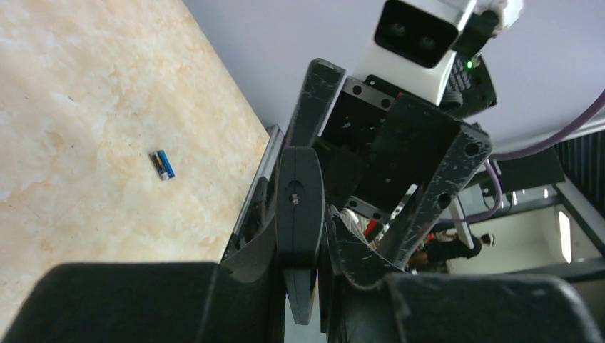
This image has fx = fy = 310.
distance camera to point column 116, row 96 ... 16.2 in.
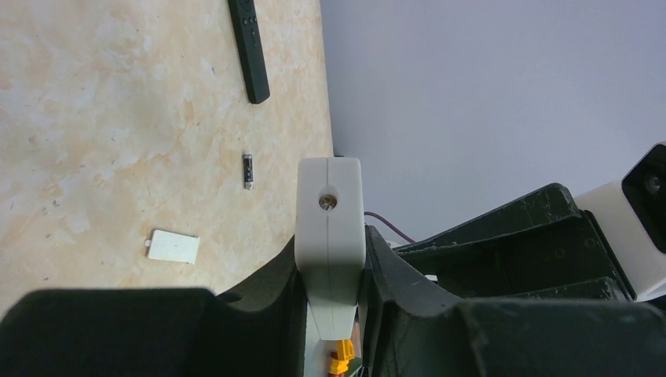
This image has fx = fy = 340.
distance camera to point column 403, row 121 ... 30.0 in.
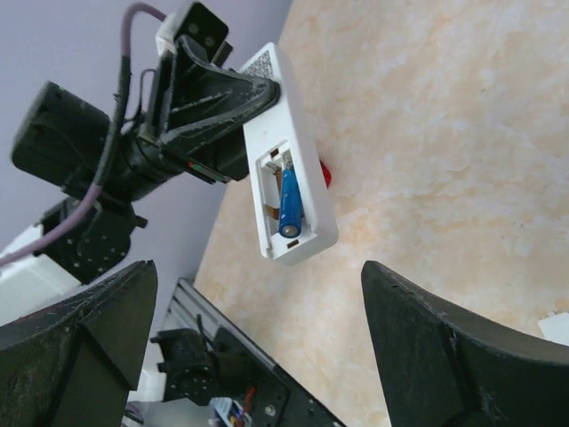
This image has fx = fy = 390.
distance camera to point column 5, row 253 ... 13.3 in.
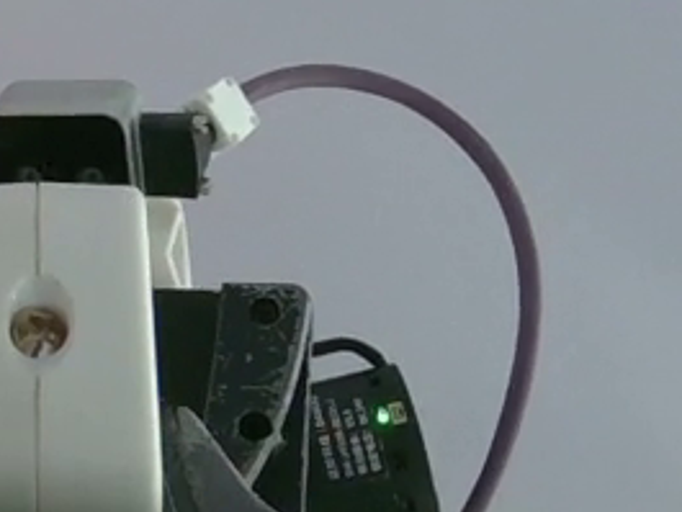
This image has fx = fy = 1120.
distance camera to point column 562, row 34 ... 32.4 in.
